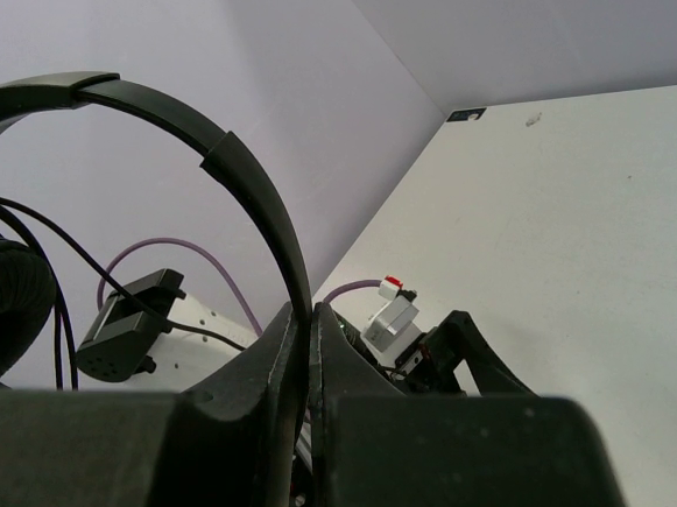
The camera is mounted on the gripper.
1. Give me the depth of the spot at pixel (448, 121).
41.9 inches
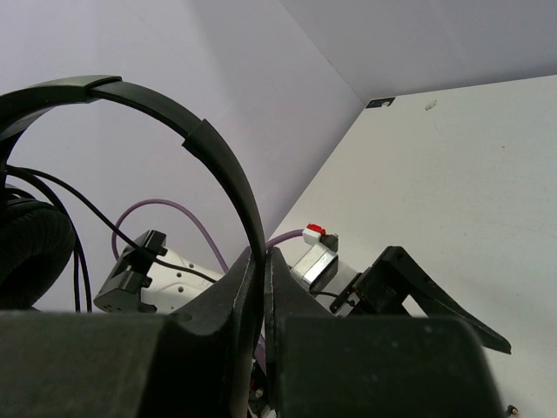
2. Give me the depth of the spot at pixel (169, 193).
35.3 inches
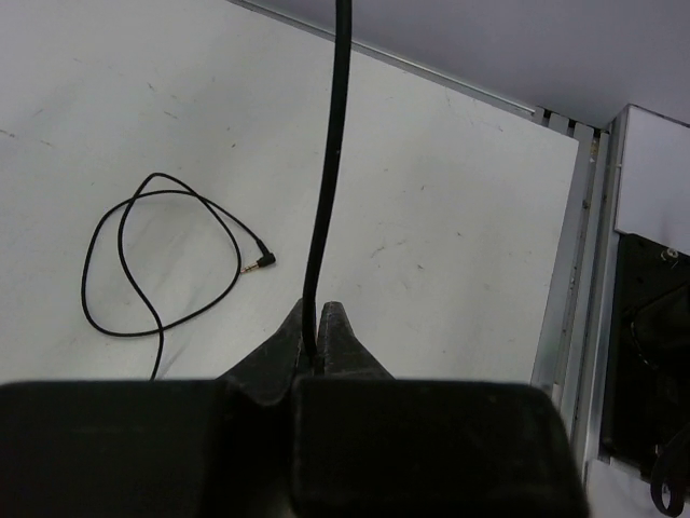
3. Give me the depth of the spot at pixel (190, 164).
14.3 inches
